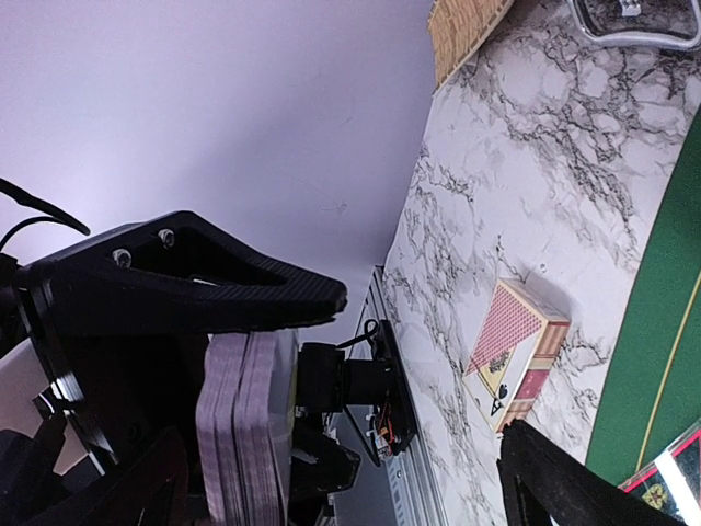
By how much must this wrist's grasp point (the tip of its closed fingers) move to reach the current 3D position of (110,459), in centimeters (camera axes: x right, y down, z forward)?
(-8.7, 2.2, 1.4)

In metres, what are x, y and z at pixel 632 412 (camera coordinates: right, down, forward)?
(0.144, 0.075, 0.138)

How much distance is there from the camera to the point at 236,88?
46.4 centimetres

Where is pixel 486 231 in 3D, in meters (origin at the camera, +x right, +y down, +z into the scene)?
(0.127, -0.025, 0.312)

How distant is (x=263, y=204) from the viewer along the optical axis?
56.8cm

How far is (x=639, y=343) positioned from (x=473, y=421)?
0.176 metres

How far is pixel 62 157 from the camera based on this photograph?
1.538 feet

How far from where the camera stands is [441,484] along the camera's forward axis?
0.312m

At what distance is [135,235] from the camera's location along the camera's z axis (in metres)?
0.107

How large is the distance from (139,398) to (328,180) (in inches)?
18.94

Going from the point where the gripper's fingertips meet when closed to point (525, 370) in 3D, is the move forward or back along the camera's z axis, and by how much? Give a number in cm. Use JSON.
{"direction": "forward", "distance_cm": 11.5}

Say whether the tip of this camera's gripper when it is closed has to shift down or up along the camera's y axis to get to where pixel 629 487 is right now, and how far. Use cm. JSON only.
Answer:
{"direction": "down", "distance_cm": 5.7}

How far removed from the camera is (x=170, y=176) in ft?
1.706

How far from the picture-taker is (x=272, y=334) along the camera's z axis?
0.280 ft

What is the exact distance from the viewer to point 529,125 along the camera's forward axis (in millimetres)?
256

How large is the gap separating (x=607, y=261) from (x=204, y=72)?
1.640 feet

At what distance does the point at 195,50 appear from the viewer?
42.7 centimetres

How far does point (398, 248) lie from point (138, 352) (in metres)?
0.465

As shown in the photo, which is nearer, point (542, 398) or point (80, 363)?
point (80, 363)

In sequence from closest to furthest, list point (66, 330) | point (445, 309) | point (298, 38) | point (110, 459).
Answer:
point (66, 330) → point (110, 459) → point (445, 309) → point (298, 38)

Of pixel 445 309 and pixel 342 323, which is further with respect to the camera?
pixel 342 323

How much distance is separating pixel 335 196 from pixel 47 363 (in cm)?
50.7

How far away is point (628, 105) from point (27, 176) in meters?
0.760

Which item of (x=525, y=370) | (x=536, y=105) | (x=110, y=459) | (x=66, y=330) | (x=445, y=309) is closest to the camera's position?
(x=66, y=330)

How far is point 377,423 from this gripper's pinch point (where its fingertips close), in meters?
0.455

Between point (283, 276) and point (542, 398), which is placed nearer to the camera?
point (283, 276)

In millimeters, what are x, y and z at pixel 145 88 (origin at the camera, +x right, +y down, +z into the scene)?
(-275, -240, 442)
